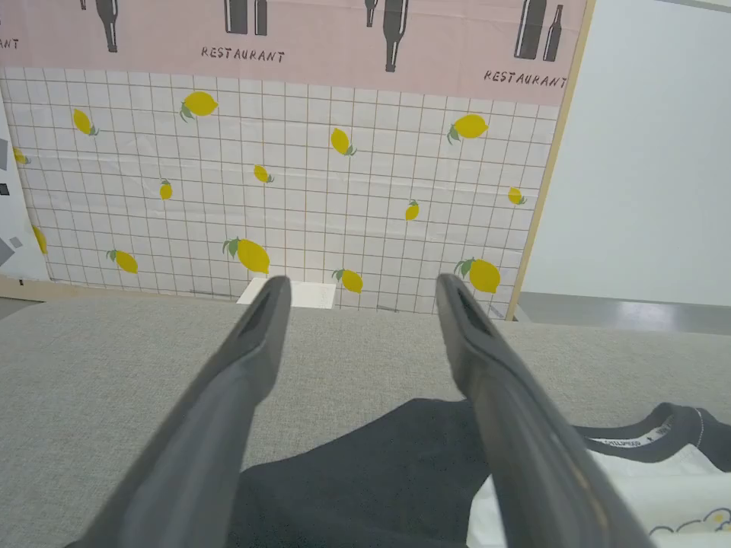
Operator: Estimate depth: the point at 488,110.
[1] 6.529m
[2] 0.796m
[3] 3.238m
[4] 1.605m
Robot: 2
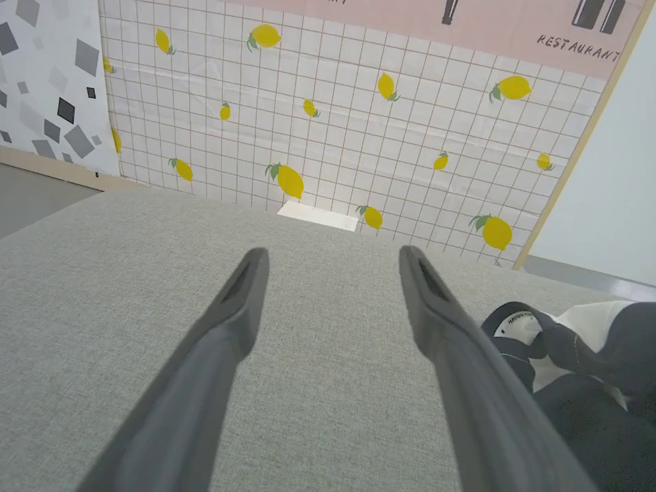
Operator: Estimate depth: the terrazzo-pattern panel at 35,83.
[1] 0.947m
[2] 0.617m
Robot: 1
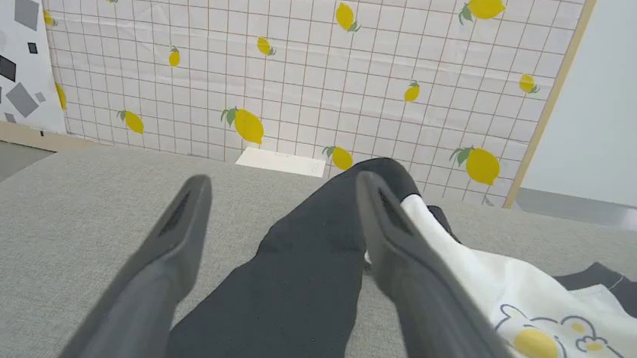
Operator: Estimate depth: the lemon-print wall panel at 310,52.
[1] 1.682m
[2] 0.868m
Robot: 2
